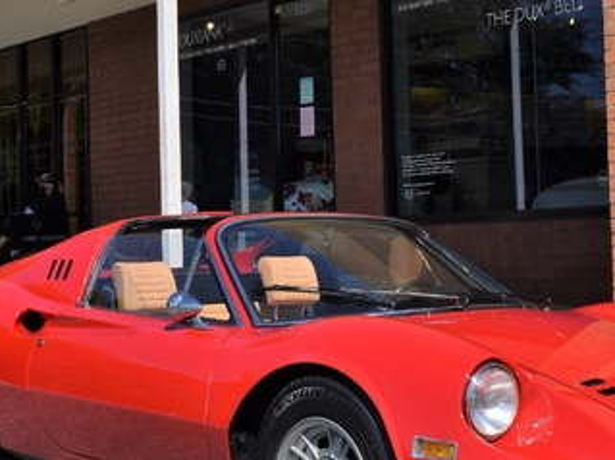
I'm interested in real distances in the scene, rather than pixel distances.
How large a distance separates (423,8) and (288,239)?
650 cm

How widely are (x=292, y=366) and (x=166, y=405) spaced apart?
2.10 ft

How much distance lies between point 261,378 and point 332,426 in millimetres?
365

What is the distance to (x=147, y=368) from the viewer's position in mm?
4512

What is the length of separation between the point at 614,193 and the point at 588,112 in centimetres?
291

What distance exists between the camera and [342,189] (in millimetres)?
11557

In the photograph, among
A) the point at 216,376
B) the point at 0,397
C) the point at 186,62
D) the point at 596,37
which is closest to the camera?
the point at 216,376

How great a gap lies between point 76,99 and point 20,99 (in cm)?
177

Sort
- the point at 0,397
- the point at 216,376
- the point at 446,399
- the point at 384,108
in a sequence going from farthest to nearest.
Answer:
1. the point at 384,108
2. the point at 0,397
3. the point at 216,376
4. the point at 446,399

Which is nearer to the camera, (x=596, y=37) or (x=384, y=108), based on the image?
(x=596, y=37)

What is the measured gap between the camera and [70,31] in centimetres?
1583

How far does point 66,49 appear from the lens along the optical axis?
1599cm

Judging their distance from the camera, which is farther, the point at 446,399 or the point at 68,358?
the point at 68,358

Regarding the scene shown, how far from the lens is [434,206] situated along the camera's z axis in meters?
10.8

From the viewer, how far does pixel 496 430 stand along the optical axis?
3.45m

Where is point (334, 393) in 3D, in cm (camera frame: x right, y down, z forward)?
(9, 52, 376)

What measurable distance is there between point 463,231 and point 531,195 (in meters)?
0.78

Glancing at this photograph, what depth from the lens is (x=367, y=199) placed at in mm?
11283

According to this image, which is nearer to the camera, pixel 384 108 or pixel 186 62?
pixel 384 108

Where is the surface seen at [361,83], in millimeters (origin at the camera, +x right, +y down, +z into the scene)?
(514, -1391, 11313)

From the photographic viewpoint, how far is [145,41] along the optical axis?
14223 millimetres

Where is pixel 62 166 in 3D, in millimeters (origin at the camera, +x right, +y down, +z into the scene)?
(-3227, -844, 16069)

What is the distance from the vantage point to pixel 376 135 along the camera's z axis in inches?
438
